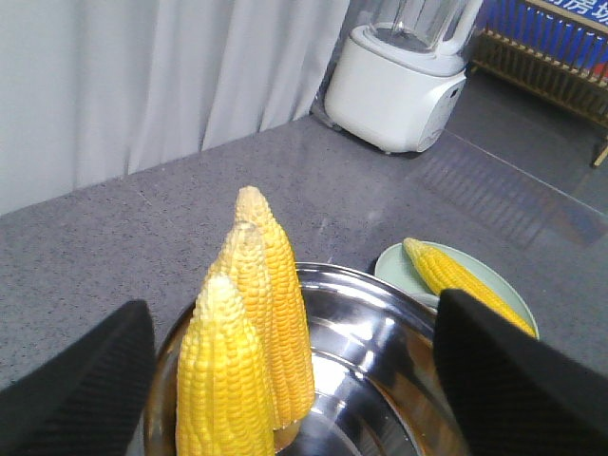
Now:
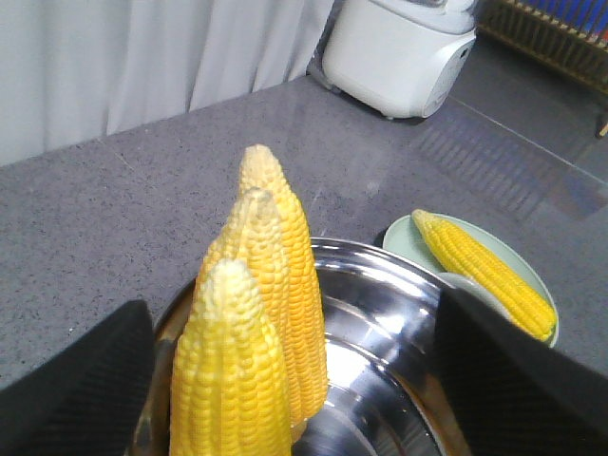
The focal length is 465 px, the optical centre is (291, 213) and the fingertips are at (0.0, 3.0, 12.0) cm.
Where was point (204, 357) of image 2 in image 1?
[201, 349]
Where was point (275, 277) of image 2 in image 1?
[259, 292]
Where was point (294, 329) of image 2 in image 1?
[281, 338]
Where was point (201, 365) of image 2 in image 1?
[199, 355]
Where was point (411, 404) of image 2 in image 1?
[386, 404]
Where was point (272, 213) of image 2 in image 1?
[256, 240]
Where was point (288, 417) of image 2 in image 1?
[267, 402]
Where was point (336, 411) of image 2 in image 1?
[323, 417]
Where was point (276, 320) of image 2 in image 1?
[262, 327]
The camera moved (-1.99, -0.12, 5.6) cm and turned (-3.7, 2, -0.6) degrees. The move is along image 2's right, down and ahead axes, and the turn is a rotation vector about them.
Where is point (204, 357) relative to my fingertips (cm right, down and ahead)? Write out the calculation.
In image 1: (201, 349)
Lens distortion: small
Corrected for the turn = (201, 349) rotated by (3.7, -2, 0.6) degrees = (184, 317)
Disparity in y = 317 − 357 = -40 px
Pixels from centre = 317 − 213 = 104 px
Depth = (focal length × move down − pixels from centre × move ahead) ÷ disparity = (465 × (-0.12) − 104 × 5.6) ÷ (-40) = (-55.8 − 582.4) ÷ (-40) = -638.2 ÷ (-40) = 16.0 cm
Right of the camera = (x − centre x) × depth ÷ focal length = (204 − 291) × 16.0 ÷ 465 = -3.0 cm
Down from the camera = (y − centre y) × depth ÷ focal length = (357 − 213) × 16.0 ÷ 465 = 5.0 cm
From the fingertips = (right, down, depth) − fingertips = (-3.0, 5.0, 16.0) − (0.0, 3.0, 12.0) = (-3.0, 2.0, 4.0) cm
Would the fingertips close on that exact spot? no
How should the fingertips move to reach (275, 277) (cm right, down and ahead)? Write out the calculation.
In image 1: (259, 292)
Lens distortion: small
Corrected for the turn = (259, 292) rotated by (3.7, -2, 0.6) degrees = (242, 261)
Disparity in x = 242 − 275 = -33 px
Pixels from centre = 242 − 291 = -49 px
Depth = (focal length × move right − pixels from centre × move ahead) ÷ disparity = (465 × (-1.99) − (-49) × 5.6) ÷ (-33) = (-925.35 − (-274.4)) ÷ (-33) = -650.95 ÷ (-33) = 19.7 cm
Right of the camera = (x − centre x) × depth ÷ focal length = (275 − 291) × 19.7 ÷ 465 = -0.7 cm
Down from the camera = (y − centre y) × depth ÷ focal length = (277 − 213) × 19.7 ÷ 465 = 2.7 cm
From the fingertips = (right, down, depth) − fingertips = (-0.7, 2.7, 19.7) − (0.0, 3.0, 12.0) = (-0.7, -0.3, 7.7) cm
Would the fingertips close on that exact spot? no
